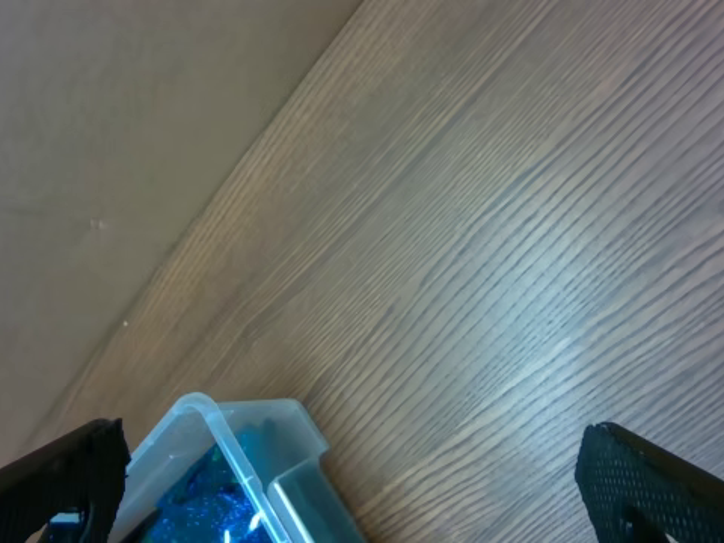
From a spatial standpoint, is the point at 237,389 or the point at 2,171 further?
the point at 237,389

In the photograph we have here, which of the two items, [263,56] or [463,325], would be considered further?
[263,56]

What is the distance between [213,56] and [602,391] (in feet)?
1.472

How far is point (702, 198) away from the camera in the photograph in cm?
35.5

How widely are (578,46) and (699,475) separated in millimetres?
418

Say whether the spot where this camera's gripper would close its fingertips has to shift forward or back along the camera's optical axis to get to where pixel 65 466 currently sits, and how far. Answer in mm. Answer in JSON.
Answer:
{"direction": "back", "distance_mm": 19}

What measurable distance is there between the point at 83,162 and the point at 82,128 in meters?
0.036

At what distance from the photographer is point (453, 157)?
0.446 m

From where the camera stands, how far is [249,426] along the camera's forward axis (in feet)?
1.376

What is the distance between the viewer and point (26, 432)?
0.698m

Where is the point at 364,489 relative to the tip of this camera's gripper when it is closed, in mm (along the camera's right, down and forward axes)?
(4, 171, 366)

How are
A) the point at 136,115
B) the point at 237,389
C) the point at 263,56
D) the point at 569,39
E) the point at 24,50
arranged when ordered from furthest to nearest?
the point at 237,389, the point at 263,56, the point at 136,115, the point at 569,39, the point at 24,50

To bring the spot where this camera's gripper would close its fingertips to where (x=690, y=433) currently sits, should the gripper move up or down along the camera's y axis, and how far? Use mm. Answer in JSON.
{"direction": "down", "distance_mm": 80}

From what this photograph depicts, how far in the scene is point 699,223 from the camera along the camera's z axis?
13.96 inches

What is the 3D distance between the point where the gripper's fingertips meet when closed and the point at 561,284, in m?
0.342

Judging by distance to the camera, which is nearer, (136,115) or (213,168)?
(136,115)

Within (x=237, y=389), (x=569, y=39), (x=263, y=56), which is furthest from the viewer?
(x=237, y=389)

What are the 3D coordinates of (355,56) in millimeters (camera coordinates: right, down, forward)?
(-7, -223, 505)

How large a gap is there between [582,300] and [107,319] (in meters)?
0.566

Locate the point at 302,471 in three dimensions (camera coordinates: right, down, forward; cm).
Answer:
(-5.4, 17.9, 43.8)

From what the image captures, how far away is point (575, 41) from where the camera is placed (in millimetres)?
405

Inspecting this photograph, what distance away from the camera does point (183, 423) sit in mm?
400

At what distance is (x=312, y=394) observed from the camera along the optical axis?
49.6 centimetres

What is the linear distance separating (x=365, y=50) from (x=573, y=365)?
0.360 meters

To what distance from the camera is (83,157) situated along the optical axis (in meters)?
0.456

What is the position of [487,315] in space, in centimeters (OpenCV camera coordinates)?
(10.7, 3.8, 42.0)

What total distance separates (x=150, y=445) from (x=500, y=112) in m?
0.415
